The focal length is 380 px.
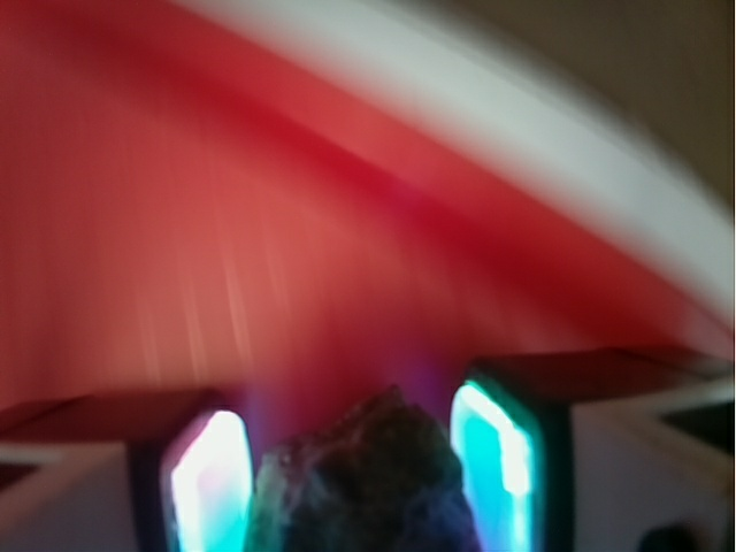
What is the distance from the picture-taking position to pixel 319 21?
0.081m

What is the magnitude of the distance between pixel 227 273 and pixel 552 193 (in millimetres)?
71

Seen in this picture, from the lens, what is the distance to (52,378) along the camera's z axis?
0.064 m

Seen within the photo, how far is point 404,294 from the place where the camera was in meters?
0.075

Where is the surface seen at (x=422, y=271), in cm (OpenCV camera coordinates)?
(1.5, -0.2, 7.6)

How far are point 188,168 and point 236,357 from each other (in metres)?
0.038

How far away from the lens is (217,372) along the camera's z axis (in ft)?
0.225

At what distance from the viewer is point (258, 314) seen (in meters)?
0.071

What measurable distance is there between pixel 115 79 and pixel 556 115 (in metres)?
0.097

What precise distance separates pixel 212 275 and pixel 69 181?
0.034 m

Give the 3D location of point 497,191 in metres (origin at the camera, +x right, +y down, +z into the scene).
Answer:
(0.032, -0.019, 0.080)

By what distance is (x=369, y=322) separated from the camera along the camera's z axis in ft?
0.240

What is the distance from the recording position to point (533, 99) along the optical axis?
0.280ft

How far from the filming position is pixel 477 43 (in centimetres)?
8.5

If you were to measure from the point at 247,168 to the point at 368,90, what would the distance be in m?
0.031

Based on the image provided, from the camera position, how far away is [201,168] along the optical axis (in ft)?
0.240

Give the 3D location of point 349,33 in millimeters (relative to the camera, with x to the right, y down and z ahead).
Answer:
(0, -55, 81)

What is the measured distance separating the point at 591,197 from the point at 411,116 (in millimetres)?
45

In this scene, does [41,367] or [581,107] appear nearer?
[41,367]
